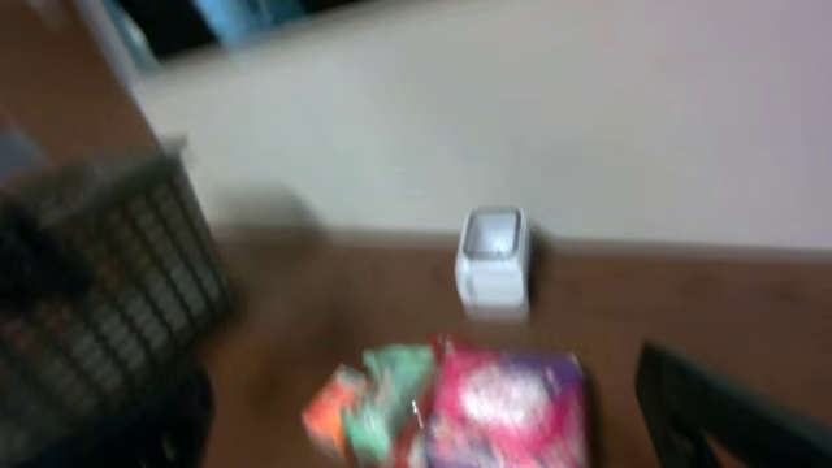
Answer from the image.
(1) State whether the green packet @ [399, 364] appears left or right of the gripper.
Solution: left
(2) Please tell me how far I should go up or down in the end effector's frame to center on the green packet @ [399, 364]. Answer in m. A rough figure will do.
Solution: down 0.25 m
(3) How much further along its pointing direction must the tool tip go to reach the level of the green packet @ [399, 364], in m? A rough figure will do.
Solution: around 0.29 m
